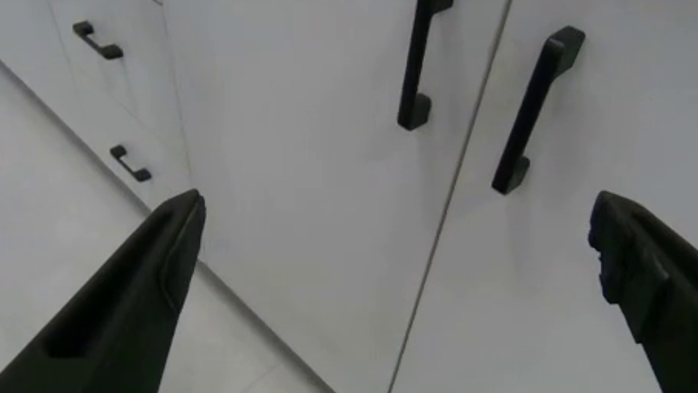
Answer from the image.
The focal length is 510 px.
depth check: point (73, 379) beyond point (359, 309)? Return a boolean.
false
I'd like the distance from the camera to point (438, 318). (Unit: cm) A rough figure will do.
45 cm
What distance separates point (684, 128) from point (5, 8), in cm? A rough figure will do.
118 cm
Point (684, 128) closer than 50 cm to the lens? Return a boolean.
true
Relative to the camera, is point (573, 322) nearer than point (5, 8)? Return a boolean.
true
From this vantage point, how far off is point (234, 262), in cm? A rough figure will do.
76 cm
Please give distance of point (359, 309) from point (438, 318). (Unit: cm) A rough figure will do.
13 cm
